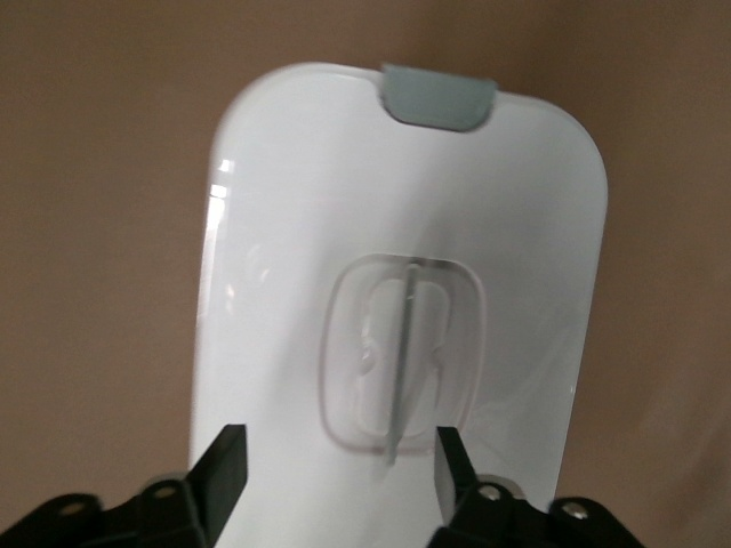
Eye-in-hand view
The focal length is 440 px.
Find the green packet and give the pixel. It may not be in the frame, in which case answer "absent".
absent
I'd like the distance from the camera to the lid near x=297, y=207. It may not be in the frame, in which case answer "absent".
The lid near x=297, y=207 is at a depth of 27.5 centimetres.
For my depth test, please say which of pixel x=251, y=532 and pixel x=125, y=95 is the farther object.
Seen from the camera, of pixel x=251, y=532 and pixel x=125, y=95 the further one is pixel x=125, y=95.
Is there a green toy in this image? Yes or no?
no
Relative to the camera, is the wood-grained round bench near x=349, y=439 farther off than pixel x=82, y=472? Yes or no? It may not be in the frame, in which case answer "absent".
absent
